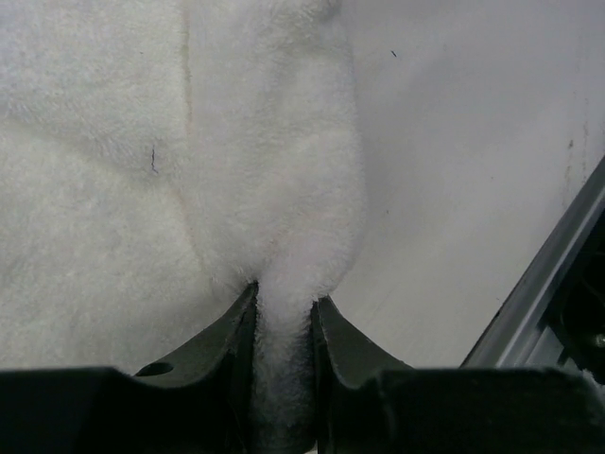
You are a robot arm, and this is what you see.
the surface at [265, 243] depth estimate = 13.6 centimetres.
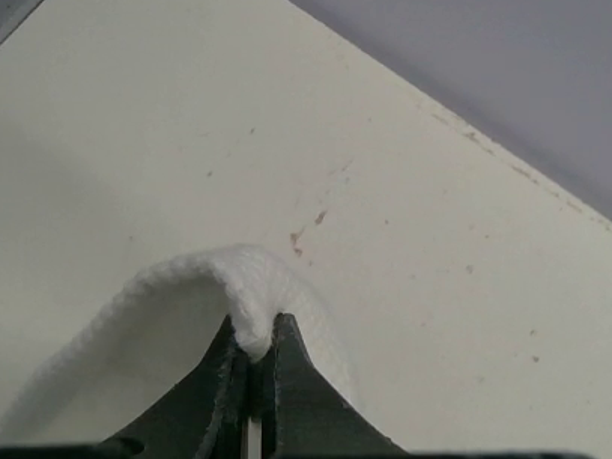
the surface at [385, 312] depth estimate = 53.0 centimetres.
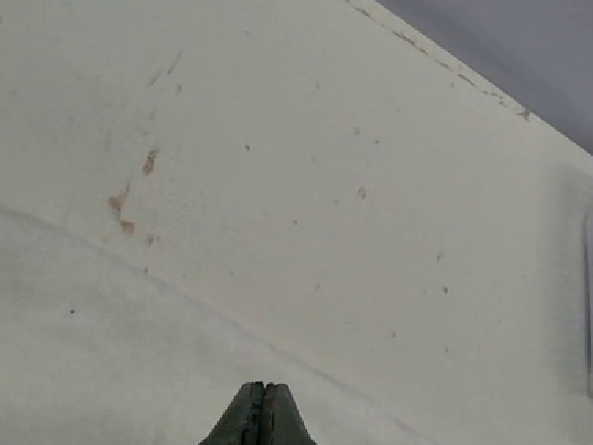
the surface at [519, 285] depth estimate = 54.4 centimetres.
